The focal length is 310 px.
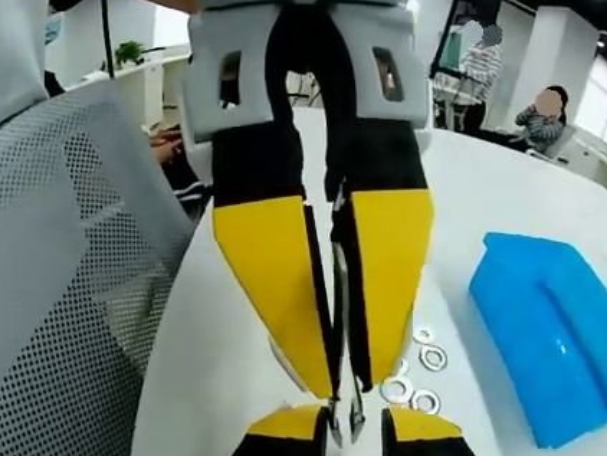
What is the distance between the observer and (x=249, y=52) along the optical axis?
8.4cm

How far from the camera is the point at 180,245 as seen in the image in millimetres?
262

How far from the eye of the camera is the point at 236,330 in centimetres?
18.3

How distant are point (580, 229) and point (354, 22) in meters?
0.530

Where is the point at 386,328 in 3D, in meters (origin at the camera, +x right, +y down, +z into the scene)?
(0.019, 0.023, 0.065)

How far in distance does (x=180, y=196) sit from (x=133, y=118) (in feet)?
2.011

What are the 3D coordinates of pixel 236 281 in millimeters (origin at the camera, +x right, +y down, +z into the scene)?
(-50, 38, 218)

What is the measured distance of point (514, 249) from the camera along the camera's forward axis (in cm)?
20.9

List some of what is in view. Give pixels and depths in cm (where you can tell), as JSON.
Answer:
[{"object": "tweezers", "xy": [338, 294]}, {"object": "container", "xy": [566, 335], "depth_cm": 17.8}]

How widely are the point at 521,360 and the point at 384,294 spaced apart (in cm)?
16.1

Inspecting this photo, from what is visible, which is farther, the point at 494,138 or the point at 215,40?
the point at 494,138

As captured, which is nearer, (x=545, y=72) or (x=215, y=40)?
(x=215, y=40)

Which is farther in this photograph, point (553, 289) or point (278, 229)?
point (553, 289)

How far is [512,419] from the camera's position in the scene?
128 mm

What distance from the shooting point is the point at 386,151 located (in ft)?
0.245

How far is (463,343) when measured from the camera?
0.180 m

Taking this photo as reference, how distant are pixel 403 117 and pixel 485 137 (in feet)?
7.922

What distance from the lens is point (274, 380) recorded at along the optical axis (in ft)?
0.512
